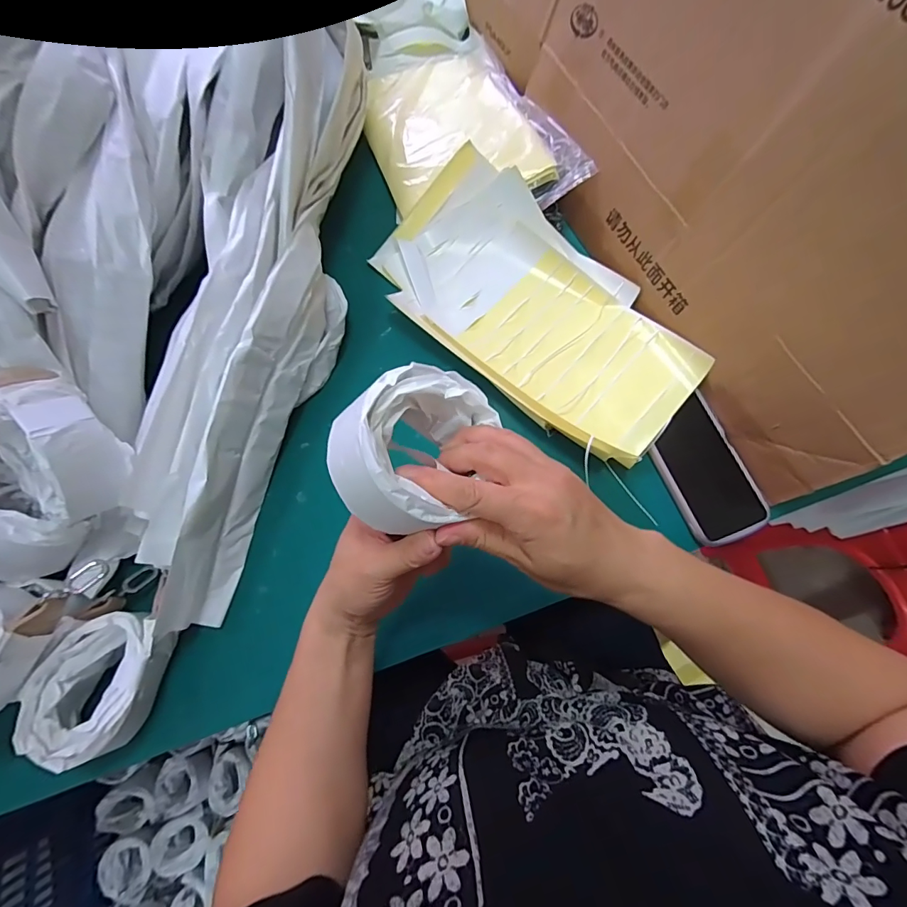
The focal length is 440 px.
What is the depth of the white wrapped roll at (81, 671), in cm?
34.5
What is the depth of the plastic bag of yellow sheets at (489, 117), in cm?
56.8
